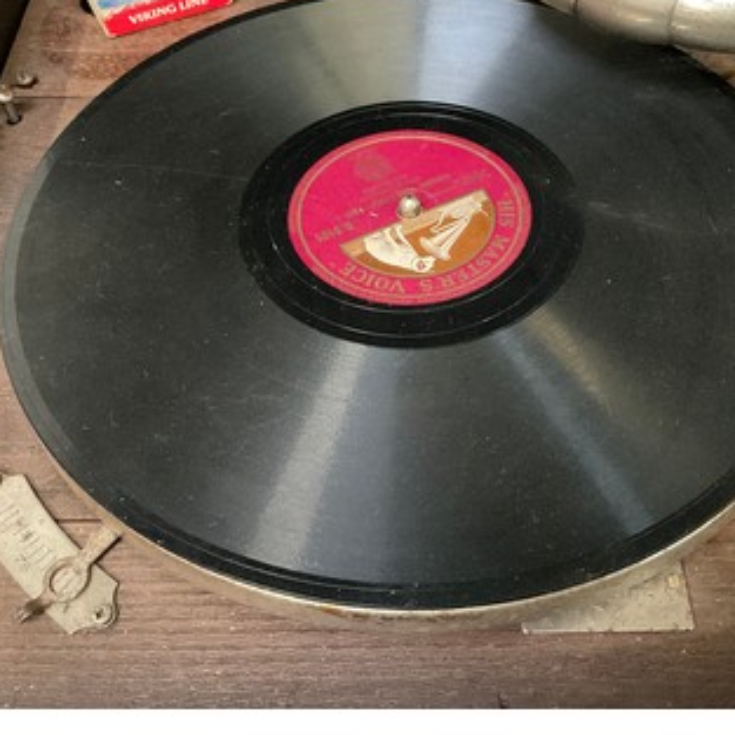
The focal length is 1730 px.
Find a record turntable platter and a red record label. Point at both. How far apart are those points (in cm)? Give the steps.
Record turntable platter: at (416, 299), depth ≈ 52.2 cm
Red record label: at (409, 217), depth ≈ 54.9 cm
Difference in the image plane ≈ 2.6 cm
Depth difference = 54.9 - 52.2 = 2.7 cm
Straight-line distance = √(difference in the image plane² + depth difference²) = √(2.6² + 2.7²) = 3.7 cm
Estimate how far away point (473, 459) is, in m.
0.48
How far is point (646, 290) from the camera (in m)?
0.51
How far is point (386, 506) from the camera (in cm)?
46.8
